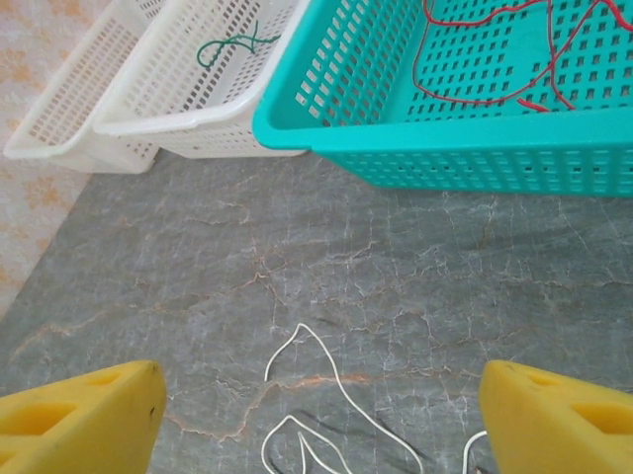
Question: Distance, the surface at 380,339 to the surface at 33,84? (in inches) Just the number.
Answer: 26.2

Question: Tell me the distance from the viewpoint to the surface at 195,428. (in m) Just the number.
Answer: 0.292

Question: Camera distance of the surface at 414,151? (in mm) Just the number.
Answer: 175

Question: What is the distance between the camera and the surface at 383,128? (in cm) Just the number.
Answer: 18.7

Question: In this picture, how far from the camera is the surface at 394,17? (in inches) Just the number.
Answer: 13.1

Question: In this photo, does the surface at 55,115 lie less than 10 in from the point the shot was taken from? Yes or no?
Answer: No.

